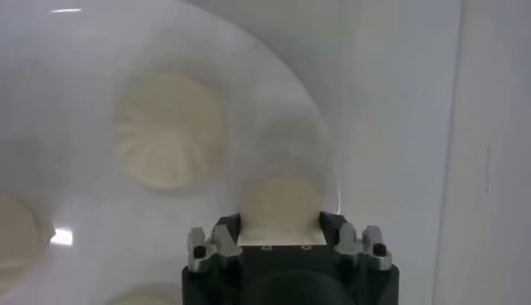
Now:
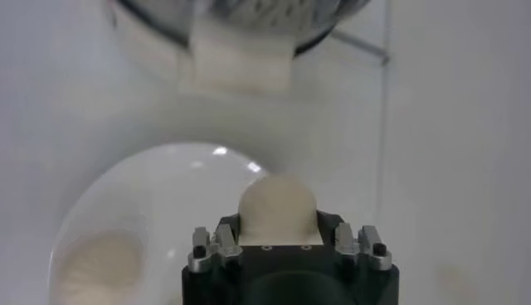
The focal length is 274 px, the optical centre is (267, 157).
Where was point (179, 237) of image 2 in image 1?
[124, 184]
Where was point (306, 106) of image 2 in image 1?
out of view
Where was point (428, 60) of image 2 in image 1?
out of view
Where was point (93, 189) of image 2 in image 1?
out of view
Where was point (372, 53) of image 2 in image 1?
out of view
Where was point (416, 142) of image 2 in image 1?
[508, 56]
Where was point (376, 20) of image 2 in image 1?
out of view
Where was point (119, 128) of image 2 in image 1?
out of view
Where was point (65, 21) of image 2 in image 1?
out of view
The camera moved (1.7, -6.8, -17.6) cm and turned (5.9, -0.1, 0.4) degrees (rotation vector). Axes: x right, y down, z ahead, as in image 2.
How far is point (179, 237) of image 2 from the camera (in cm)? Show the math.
In image 1: (124, 184)
Lens distortion: small
Without the rotation = (124, 184) rotated by (-5.9, 0.1, -0.4) degrees = (123, 214)
Disparity in x = 123 - 179 = -56 px
Pixels from centre = 123 - 267 = -144 px
Depth = (focal length * move right - pixels from centre * move ahead) / disparity = (274 * 1.7 - (-144) * (-17.6)) / (-56) = (465.8 - 2534.4) / (-56) = -2068.6 / (-56) = 36.9 cm
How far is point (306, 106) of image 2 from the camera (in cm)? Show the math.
In image 1: out of view, so can't triangulate
Estimated depth: about 45.4 cm
